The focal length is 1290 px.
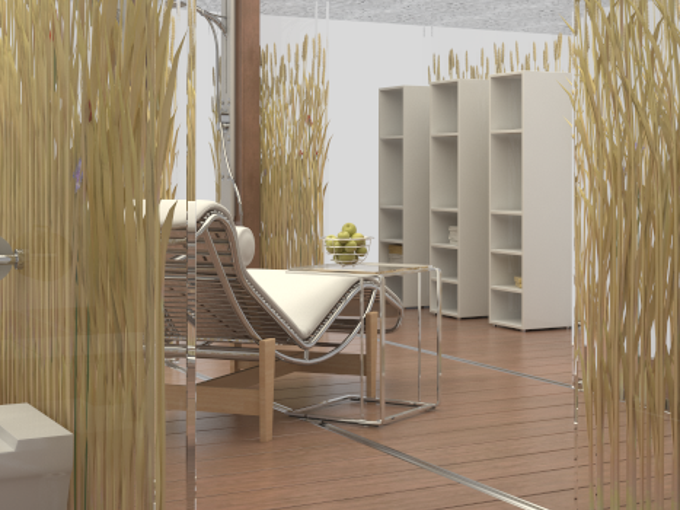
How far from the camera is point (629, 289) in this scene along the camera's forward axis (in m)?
3.00

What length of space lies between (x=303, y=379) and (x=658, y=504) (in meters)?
2.89

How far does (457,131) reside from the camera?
7.83m

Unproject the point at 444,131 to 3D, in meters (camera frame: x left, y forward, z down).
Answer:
(-0.67, 8.17, -0.78)

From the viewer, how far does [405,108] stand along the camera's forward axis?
8443 mm

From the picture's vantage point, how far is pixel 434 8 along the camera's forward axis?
8737 mm

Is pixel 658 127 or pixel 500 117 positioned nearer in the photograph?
pixel 658 127

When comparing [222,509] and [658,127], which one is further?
[222,509]

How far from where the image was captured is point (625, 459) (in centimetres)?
304

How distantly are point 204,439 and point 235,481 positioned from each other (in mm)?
627

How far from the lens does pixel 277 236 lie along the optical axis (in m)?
8.10

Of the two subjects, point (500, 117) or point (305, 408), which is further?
point (500, 117)

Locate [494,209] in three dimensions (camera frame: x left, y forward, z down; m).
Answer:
(-0.91, 7.54, -0.27)

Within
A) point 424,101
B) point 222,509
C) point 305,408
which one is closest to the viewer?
point 222,509

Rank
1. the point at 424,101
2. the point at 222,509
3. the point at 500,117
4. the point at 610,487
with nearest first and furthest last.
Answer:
the point at 610,487 < the point at 222,509 < the point at 500,117 < the point at 424,101

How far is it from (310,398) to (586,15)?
98.3 inches

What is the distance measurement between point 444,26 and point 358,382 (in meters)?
3.72

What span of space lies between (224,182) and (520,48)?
209 cm

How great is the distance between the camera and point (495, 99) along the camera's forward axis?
295 inches

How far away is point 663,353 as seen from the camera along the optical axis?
9.52ft

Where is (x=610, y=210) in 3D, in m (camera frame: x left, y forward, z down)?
(-0.65, 3.06, -0.11)

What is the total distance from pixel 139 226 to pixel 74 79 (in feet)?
1.66

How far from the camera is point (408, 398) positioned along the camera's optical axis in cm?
518
